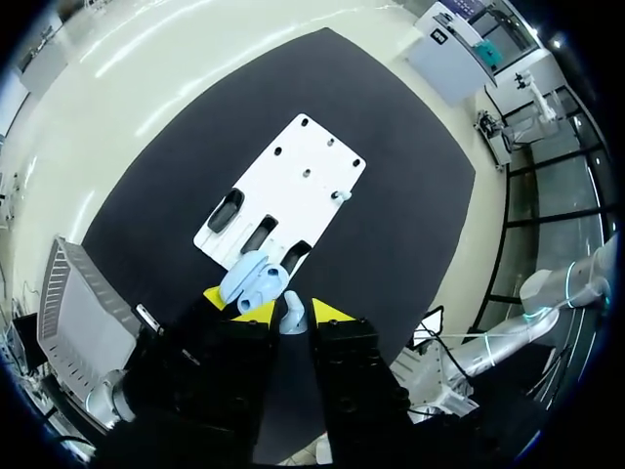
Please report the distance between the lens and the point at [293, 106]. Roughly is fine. 35 cm
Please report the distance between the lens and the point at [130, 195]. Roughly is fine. 26 cm
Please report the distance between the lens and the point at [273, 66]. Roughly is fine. 35 cm
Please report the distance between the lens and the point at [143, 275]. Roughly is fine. 26 cm
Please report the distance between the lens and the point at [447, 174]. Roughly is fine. 44 cm
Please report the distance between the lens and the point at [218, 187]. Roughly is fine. 30 cm
